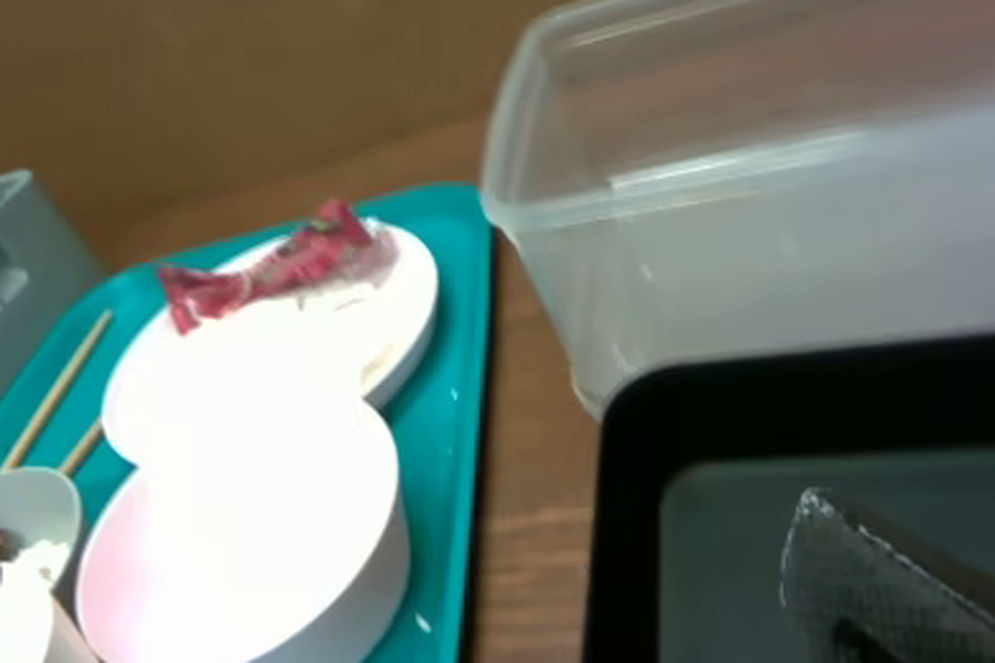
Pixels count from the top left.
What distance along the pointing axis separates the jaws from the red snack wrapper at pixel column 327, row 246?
31.9 cm
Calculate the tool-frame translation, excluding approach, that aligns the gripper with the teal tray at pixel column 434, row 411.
right: 2.0 cm, down: 15.1 cm
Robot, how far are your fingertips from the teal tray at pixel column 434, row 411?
27.0 cm
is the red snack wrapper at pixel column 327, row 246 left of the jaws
yep
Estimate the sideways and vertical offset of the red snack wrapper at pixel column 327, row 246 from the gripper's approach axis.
left: 3.2 cm, down: 11.7 cm
